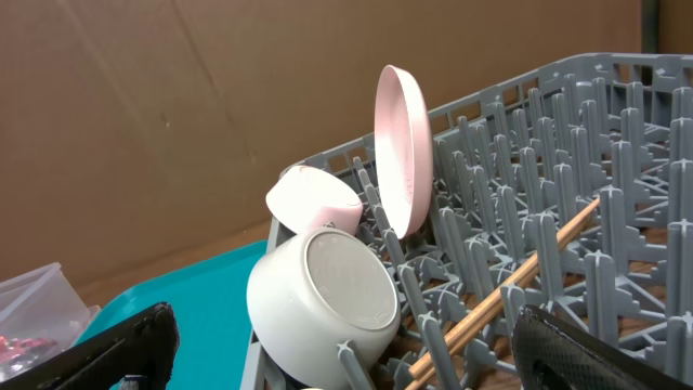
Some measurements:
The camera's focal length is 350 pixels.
the chopsticks at pixel x=520, y=275 observed depth:
26.5 centimetres.
the pale bowl at pixel x=324, y=293 observed depth:
22.5 centimetres.
farther from lens, the spot at x=484, y=100 or the pink plate at pixel x=399, y=145:
The spot at x=484, y=100.
camera-to-pink bowl at pixel x=314, y=202 distance:
38.2 centimetres.
the pink plate at pixel x=399, y=145 ↔ the chopsticks at pixel x=520, y=275 distance:
21.5 centimetres.
measured depth of the spot at x=301, y=153:
60.7 centimetres.
spatial distance the pink bowl at pixel x=314, y=202 to the pale bowl at pixel x=324, y=293:
16.7 centimetres.
